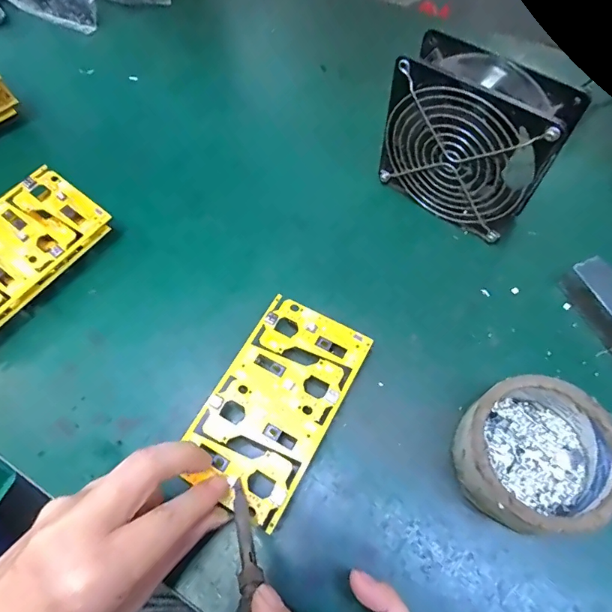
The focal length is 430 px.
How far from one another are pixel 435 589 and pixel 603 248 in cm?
28.5

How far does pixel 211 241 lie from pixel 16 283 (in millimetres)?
150

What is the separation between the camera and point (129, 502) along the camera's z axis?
21.2 cm

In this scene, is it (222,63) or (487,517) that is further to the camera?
(222,63)

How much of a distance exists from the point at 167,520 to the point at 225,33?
20.14 inches

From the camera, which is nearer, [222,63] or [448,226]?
[448,226]

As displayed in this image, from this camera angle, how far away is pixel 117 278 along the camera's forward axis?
363mm

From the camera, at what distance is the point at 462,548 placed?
266 millimetres

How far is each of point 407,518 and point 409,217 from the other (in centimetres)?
23.6

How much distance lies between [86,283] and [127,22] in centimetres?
35.1

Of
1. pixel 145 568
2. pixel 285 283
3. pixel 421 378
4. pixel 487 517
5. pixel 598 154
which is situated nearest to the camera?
pixel 145 568

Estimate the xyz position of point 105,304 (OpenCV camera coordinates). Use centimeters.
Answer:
(-16.3, -0.1, 35.2)

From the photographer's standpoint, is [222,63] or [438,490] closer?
[438,490]

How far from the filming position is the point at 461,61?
297mm

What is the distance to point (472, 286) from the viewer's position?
345 mm

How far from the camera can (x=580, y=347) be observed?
31.8cm

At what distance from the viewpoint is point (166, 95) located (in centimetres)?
46.0

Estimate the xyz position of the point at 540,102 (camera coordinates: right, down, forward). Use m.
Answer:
(0.151, -0.131, 0.280)

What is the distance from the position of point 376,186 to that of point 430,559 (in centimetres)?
29.7

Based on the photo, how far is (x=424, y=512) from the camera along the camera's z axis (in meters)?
0.28

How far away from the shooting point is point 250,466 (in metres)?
0.27

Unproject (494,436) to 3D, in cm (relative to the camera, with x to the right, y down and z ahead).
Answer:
(12.3, 8.6, 28.4)

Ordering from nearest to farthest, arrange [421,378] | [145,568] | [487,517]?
[145,568] < [487,517] < [421,378]
